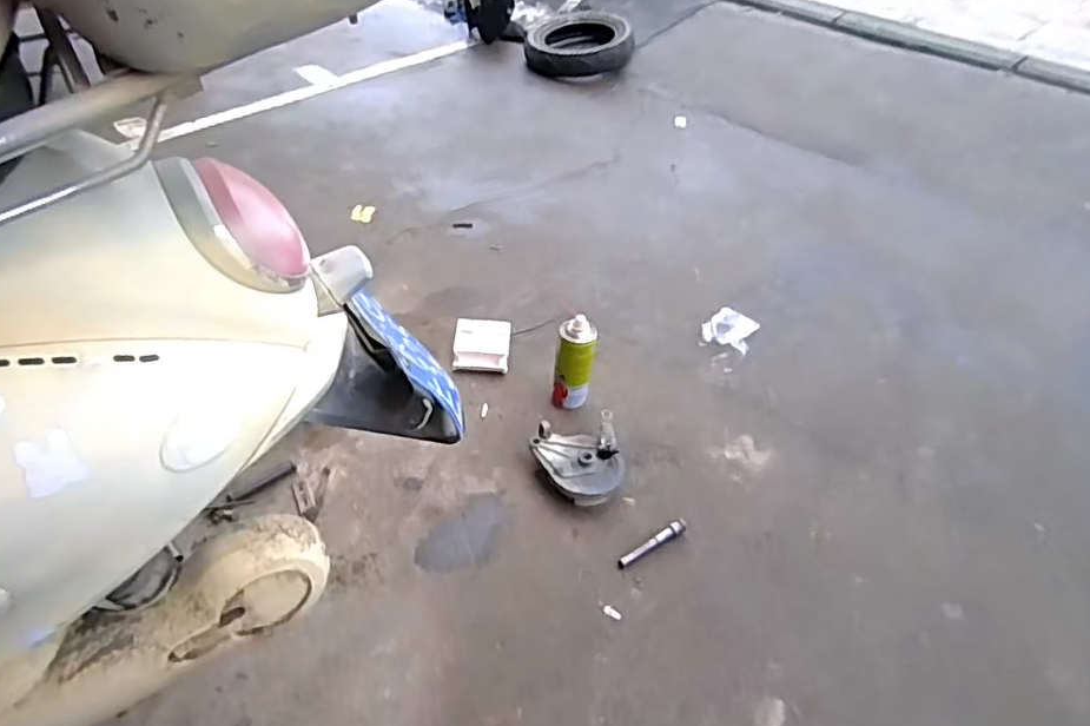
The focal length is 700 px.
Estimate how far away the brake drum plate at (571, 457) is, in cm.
117.1
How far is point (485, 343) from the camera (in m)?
1.385
